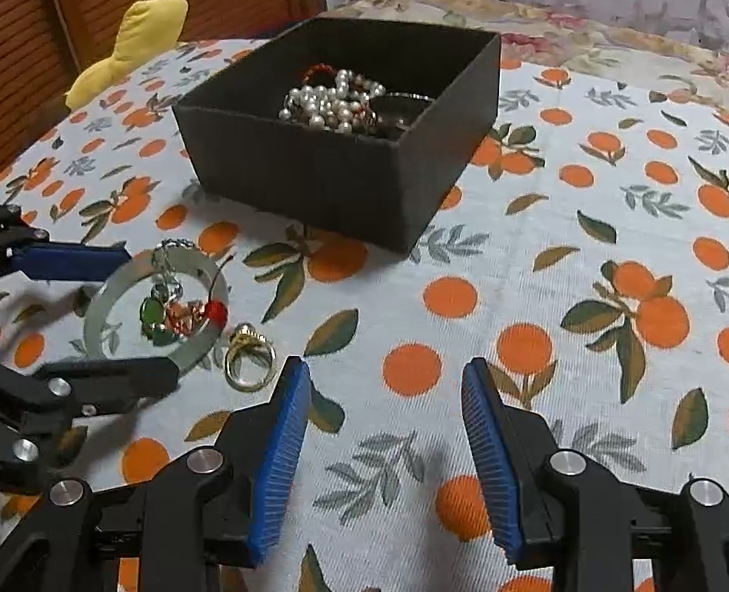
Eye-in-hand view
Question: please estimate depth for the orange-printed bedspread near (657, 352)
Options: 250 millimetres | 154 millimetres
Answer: 154 millimetres

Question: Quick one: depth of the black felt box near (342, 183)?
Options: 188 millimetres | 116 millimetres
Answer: 188 millimetres

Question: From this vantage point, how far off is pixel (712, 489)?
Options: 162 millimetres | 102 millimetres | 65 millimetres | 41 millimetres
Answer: 65 millimetres

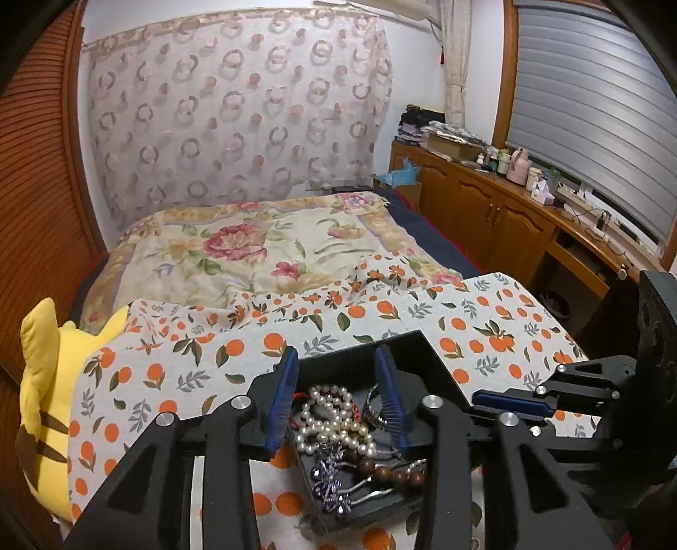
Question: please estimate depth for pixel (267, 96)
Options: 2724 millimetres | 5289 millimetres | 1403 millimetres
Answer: 1403 millimetres

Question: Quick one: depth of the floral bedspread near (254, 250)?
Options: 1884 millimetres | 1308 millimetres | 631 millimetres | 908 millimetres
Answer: 908 millimetres

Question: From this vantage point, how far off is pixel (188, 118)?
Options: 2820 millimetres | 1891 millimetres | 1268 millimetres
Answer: 1268 millimetres

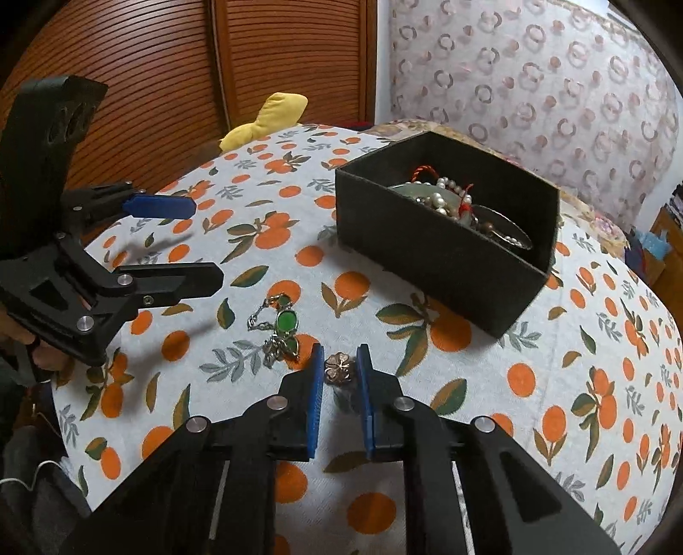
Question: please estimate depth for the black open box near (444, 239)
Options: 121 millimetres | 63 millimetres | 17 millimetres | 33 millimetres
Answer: 121 millimetres

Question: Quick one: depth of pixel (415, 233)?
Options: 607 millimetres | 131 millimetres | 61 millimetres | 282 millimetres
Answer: 131 millimetres

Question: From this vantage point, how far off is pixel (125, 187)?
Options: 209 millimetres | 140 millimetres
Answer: 140 millimetres

